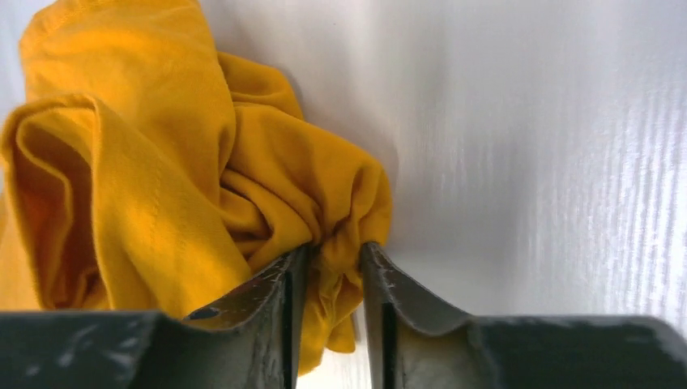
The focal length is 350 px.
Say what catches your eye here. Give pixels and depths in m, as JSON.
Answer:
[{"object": "cloth", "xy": [146, 162], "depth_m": 0.101}]

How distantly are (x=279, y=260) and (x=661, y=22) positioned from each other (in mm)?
125

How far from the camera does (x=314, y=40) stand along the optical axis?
143mm

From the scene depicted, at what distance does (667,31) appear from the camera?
0.090m

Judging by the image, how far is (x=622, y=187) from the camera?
101 mm

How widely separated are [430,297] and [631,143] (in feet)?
0.239

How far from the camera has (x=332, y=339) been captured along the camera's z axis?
15.1cm

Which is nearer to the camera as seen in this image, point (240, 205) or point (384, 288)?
point (384, 288)

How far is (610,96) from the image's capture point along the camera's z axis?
0.098 m

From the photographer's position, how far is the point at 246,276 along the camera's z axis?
0.110 metres

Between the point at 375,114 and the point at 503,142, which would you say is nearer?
the point at 503,142

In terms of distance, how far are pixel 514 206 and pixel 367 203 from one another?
0.050 meters

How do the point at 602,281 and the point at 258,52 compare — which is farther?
the point at 258,52

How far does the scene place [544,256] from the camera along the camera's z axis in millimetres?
115

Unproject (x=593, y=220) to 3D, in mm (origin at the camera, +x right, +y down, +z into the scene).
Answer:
(76, 7, 106)

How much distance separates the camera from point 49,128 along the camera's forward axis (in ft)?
0.377

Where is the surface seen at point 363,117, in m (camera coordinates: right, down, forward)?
(0.008, -0.032, 0.139)

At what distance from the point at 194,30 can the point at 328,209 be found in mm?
85
